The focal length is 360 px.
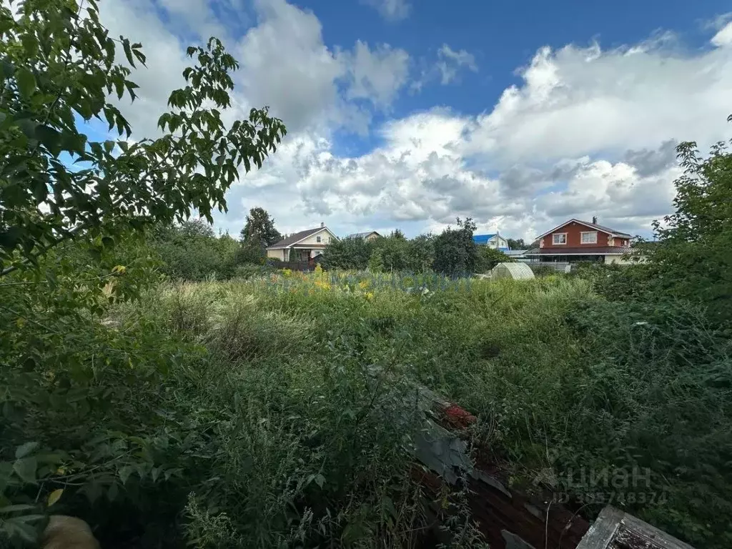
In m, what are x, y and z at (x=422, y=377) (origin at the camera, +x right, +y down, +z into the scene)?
(0.48, 0.88, 3.06)

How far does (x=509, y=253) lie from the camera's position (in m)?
49.8

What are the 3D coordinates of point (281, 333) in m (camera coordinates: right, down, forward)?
(-1.09, 0.76, 4.59)

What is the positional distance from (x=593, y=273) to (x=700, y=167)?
2791 millimetres

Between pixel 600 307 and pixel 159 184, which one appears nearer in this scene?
pixel 159 184

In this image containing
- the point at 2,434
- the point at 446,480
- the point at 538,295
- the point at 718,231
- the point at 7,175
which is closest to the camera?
the point at 7,175

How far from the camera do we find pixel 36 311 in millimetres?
1927

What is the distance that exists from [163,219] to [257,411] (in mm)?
1113

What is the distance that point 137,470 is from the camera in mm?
1294

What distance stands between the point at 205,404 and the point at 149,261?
1.04 m

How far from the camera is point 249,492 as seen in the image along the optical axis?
1.54 metres

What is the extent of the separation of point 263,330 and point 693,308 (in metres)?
4.41

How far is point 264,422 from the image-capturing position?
6.15ft

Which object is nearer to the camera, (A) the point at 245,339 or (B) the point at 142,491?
(B) the point at 142,491

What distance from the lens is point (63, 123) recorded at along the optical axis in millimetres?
1174

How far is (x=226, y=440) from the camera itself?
1716mm

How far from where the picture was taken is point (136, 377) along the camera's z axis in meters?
1.59

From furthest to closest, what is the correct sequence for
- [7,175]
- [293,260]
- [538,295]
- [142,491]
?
[293,260]
[538,295]
[142,491]
[7,175]

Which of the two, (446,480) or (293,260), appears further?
(293,260)

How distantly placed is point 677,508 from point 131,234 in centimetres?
288

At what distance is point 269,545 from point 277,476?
0.89ft

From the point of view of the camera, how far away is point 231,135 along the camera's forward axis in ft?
6.33

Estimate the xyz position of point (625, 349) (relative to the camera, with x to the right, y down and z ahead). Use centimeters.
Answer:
(236, 69, 324)
